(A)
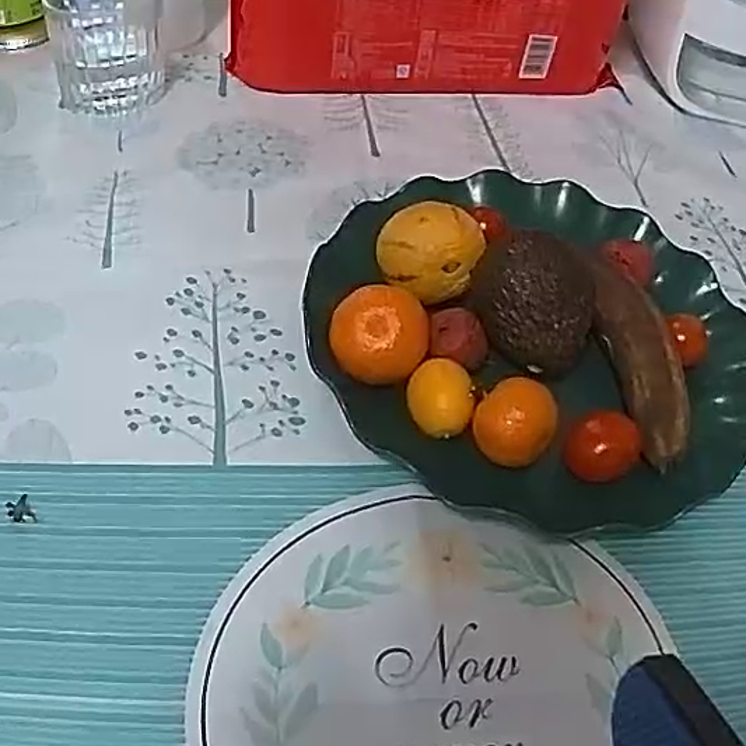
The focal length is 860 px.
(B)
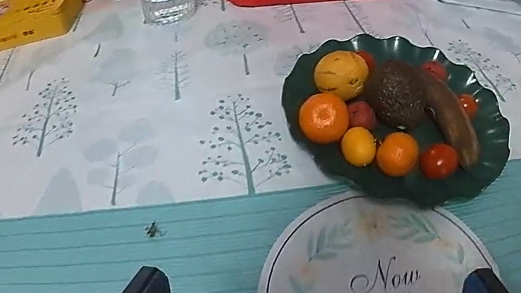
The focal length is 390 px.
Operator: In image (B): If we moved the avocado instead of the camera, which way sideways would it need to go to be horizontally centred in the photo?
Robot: left
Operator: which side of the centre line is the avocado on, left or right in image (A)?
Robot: right
